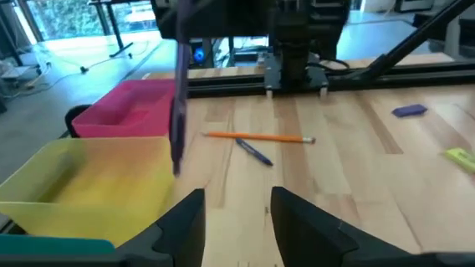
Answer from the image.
<question>How far from the tips of my gripper is the dark blue pen?</question>
<answer>around 33.4 cm</answer>
<question>Does the pencil near x=284, y=138 appear on the right-hand side relative to the gripper? Answer yes or no.</question>
<answer>yes</answer>
<question>30 cm forward along the gripper axis — would that still leave it short of the yellow bin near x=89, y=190? Answer yes or no.</question>
<answer>no</answer>
<question>Do we move right or left to line up with the yellow bin?</question>
<answer>left</answer>
<question>Along the approach direction, how far must the gripper still advance to reach the pencil near x=284, y=138?</question>
<answer>around 31.8 cm</answer>
